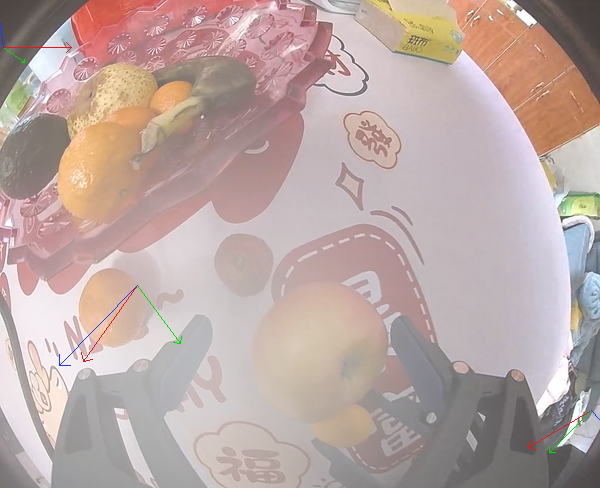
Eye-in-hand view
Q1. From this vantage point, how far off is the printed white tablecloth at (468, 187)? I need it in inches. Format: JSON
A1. {"value_in": 6.6}

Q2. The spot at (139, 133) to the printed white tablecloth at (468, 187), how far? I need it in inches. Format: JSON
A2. {"value_in": 9.7}

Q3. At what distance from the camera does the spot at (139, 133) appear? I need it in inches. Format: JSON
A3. {"value_in": 2.6}

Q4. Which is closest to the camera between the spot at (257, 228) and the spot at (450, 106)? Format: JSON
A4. {"value": "spot at (257, 228)"}

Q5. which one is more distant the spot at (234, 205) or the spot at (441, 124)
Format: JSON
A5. {"value": "spot at (441, 124)"}

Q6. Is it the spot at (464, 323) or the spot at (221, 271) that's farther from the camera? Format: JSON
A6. {"value": "spot at (464, 323)"}

